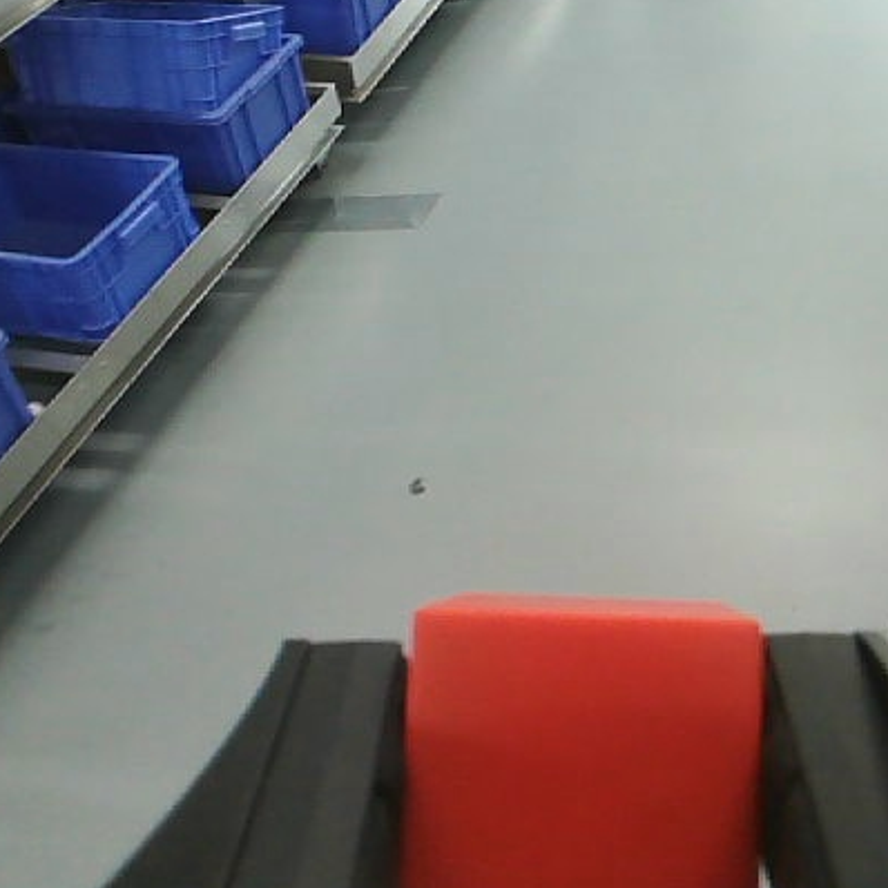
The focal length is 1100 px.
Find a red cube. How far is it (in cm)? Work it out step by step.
Position in the image: (583, 784)
Edge pixels: (407, 783), (761, 795)
Size in pixels = √((761 − 407)² + (795 − 783)²) = 354 px
Actual size ≈ 3.5 cm
Depth = focal length × actual size ÷ size in pixels = 1100 × 3.5 ÷ 354 = 10.9 cm
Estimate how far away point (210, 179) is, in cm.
205.5
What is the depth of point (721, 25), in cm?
259.8
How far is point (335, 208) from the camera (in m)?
2.41
